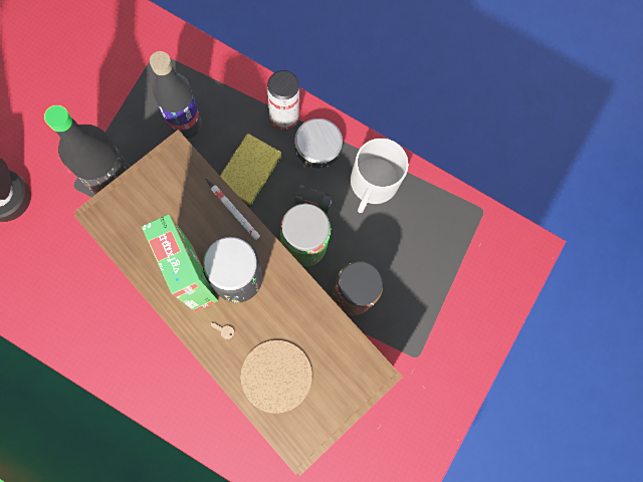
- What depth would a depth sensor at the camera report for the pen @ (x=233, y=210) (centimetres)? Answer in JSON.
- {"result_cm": 94.7}
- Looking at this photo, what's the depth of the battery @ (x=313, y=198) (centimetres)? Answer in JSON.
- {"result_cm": 109.5}
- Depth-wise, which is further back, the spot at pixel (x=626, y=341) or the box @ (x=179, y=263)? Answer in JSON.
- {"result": "spot at pixel (x=626, y=341)"}
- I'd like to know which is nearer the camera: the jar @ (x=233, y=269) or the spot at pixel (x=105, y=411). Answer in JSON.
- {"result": "jar @ (x=233, y=269)"}
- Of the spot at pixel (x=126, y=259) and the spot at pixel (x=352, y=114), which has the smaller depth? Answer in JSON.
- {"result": "spot at pixel (x=126, y=259)"}
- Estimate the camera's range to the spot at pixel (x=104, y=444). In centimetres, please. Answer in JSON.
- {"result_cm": 127.5}
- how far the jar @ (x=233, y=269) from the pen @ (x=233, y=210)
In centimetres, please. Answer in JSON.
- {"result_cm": 16.3}
